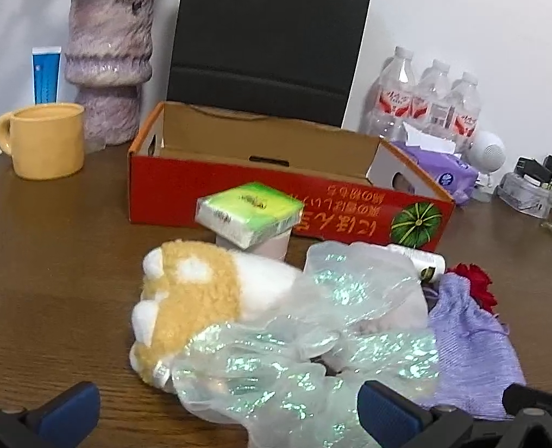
Checking: how far is the lilac knitted pouch at (472, 349) from my camera right now?
=> 11.0 in
I'd like the distance from the camera to the green tissue packet at (247, 214).
=> 10.8 in
Determine the additional camera distance of pixel (160, 131) over pixel (30, 151).
=> 4.5 in
Please tell me whether pixel (529, 76) or pixel (425, 314) is farther from the camera.
=> pixel (529, 76)
Camera distance of pixel (61, 262)?
=> 11.8 in
